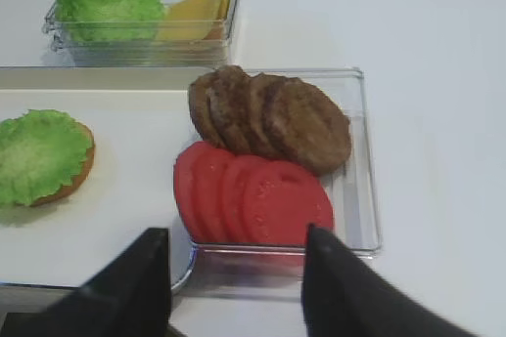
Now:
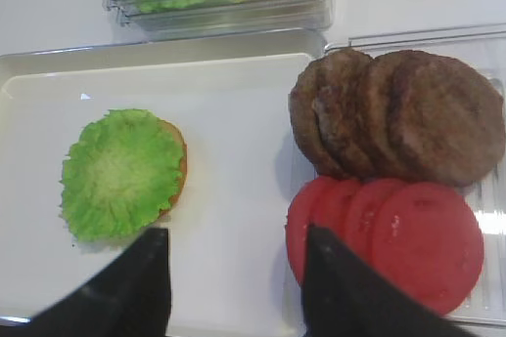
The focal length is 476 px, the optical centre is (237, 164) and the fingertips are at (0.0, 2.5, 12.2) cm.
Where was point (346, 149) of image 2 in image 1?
[230, 127]
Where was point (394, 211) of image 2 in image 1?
[263, 177]
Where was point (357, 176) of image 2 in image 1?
[237, 155]
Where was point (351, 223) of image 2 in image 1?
[227, 179]
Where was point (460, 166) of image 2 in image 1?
[315, 154]
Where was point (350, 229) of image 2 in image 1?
[227, 186]
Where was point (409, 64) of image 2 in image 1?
[281, 80]
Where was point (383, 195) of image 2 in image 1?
[255, 167]
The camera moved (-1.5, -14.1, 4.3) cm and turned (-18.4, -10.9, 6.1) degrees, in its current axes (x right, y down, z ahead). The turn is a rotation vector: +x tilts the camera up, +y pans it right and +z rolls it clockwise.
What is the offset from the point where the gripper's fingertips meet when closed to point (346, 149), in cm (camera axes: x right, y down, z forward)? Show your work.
In image 1: (230, 127)
Lens distortion: small
Without the rotation = (230, 127) rotated by (18.4, 10.9, -6.1) degrees = (312, -43)
Disparity in y = -43 - 149 = -192 px
Pixels from centre = -43 - 164 = -207 px
Depth = (focal length × move down - pixels from centre × move ahead) / disparity = (476 × (-14.1) - (-207) × 4.3) / (-192) = (-6711.6 - (-890.1)) / (-192) = -5821.5 / (-192) = 30.3 cm
Right of the camera = (x - centre x) × depth / focal length = (346 - 237) × 30.3 / 476 = 6.9 cm
Down from the camera = (y - centre y) × depth / focal length = (149 - 164) × 30.3 / 476 = -1.0 cm
From the fingertips = (right, down, depth) - fingertips = (6.9, -1.0, 30.3) - (0.0, 2.5, 12.2) = (6.9, -3.5, 18.1) cm
Between the fingers? no
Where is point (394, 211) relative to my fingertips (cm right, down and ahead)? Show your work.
In image 1: (263, 177)
Lens distortion: small
Without the rotation = (263, 177) rotated by (18.4, 10.9, -6.1) degrees = (353, 9)
Disparity in y = 9 - 211 = -202 px
Pixels from centre = 9 - 164 = -155 px
Depth = (focal length × move down - pixels from centre × move ahead) / disparity = (476 × (-14.1) - (-155) × 4.3) / (-202) = (-6711.6 - (-666.5)) / (-202) = -6045.1 / (-202) = 29.9 cm
Right of the camera = (x - centre x) × depth / focal length = (394 - 237) × 29.9 / 476 = 9.9 cm
Down from the camera = (y - centre y) × depth / focal length = (211 - 164) × 29.9 / 476 = 3.0 cm
From the fingertips = (right, down, depth) - fingertips = (9.9, 3.0, 29.9) - (0.0, 2.5, 12.2) = (9.9, 0.5, 17.7) cm
Between the fingers? no
